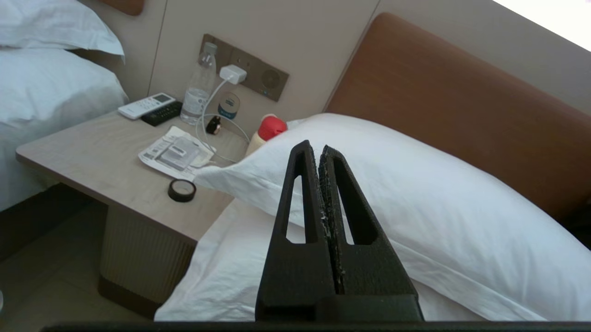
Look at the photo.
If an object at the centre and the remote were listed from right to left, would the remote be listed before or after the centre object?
After
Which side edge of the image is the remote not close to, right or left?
Right
